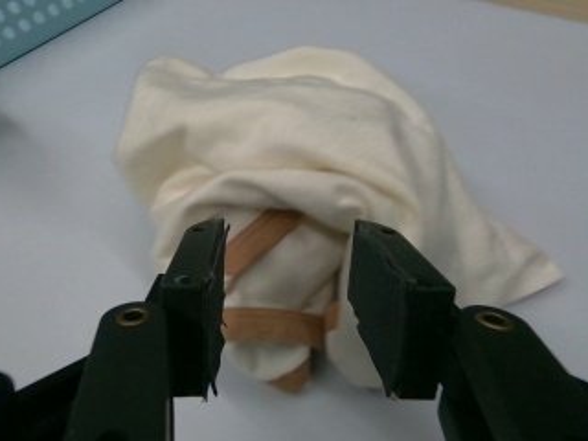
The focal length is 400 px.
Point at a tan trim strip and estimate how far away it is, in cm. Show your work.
Position in the image: (254, 324)
Opposite edges: (272, 340), (275, 309)
Span in the image = √((275 − 272)² + (340 − 309)²) = 31 px
Physical span ≈ 1.2 cm
Depth = focal length × physical span / span in the image = 400 × 1.2 / 31 = 15.5 cm
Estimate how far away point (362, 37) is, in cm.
31.2
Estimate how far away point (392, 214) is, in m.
0.13
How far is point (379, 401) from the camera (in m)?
0.16
